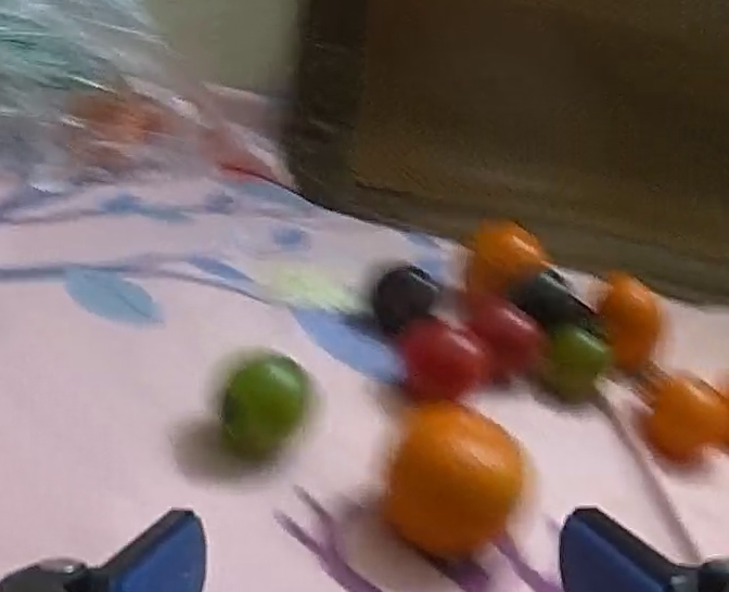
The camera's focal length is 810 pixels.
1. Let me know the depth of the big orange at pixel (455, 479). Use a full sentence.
Along the camera's viewing axis, the big orange at pixel (455, 479) is 0.193 metres out.
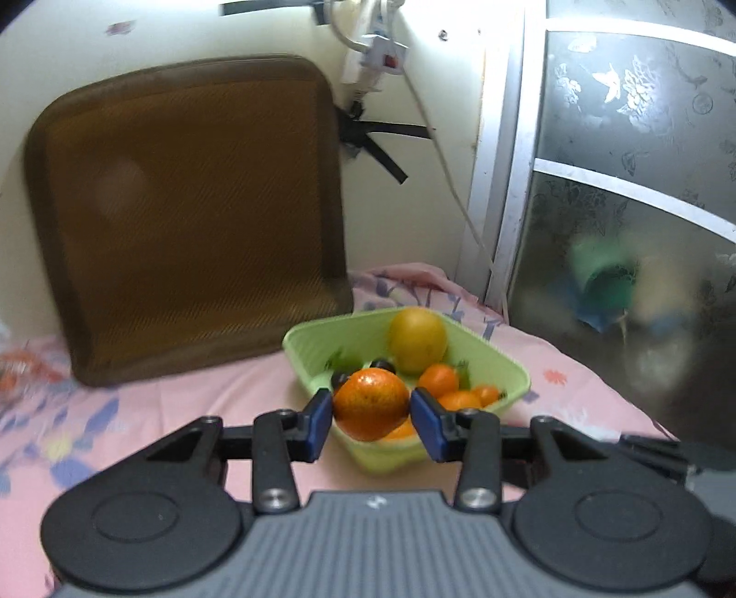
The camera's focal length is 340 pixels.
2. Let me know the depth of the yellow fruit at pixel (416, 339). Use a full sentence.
Along the camera's viewing axis, the yellow fruit at pixel (416, 339) is 0.311 metres out.
